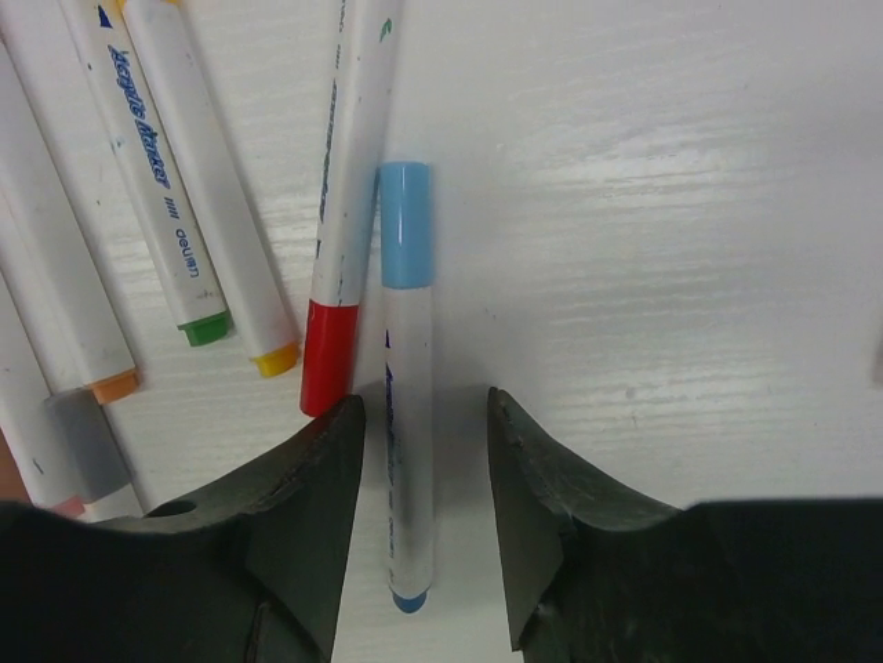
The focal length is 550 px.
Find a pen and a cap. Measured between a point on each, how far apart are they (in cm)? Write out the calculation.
Pen: at (369, 31), depth ≈ 12.7 cm
Cap: at (406, 206), depth ≈ 13.4 cm
Difference across the image ≈ 4.1 cm
Depth difference = 13.4 - 12.7 = 0.7 cm
Total distance = √(difference across the image² + depth difference²) = √(4.1² + 0.7²) = 4.2 cm
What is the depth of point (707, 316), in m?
0.143
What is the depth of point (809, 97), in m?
0.131
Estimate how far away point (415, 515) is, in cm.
15.0
